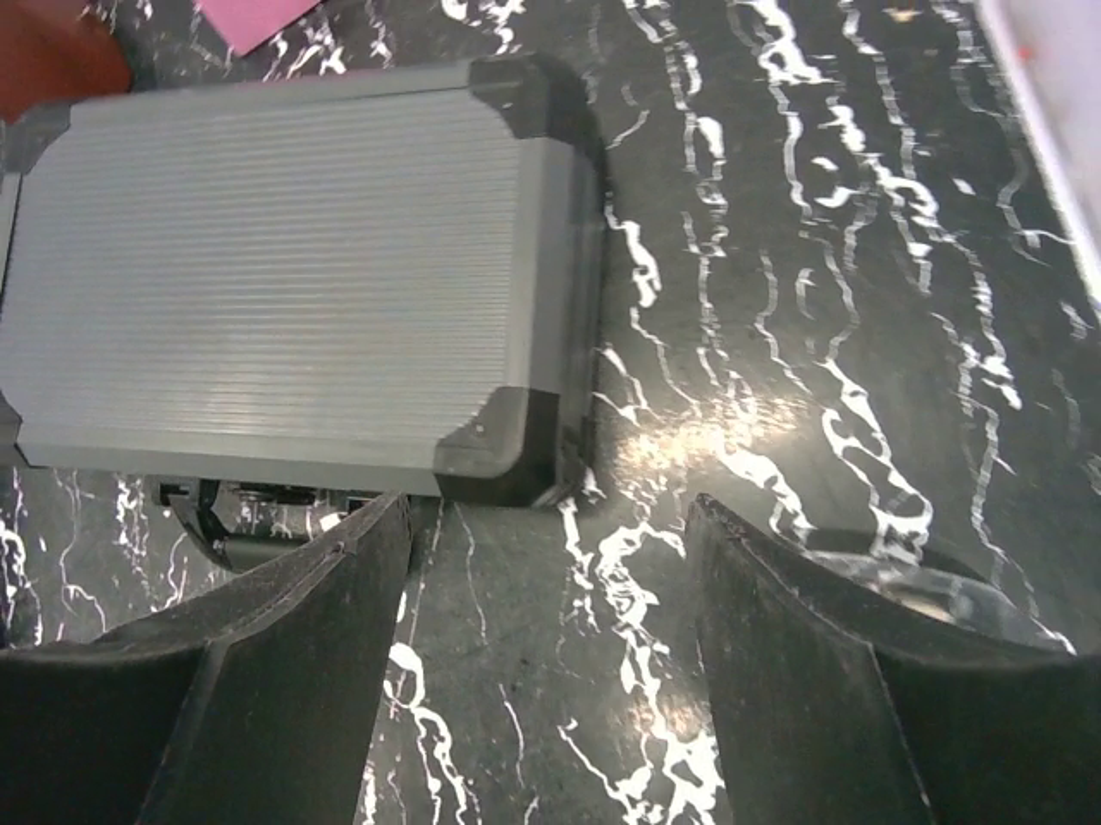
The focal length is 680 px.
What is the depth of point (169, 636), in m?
0.071
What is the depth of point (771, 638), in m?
0.092
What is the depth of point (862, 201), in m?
0.357
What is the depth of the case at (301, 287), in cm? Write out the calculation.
True size ≈ 20.1 cm
Edge pixels: (301, 81), (301, 485)
Apparent size = 485 - 81 = 404 px
Distance = focal length * true size / apparent size = 680 * 20.1 / 404 = 33.8 cm
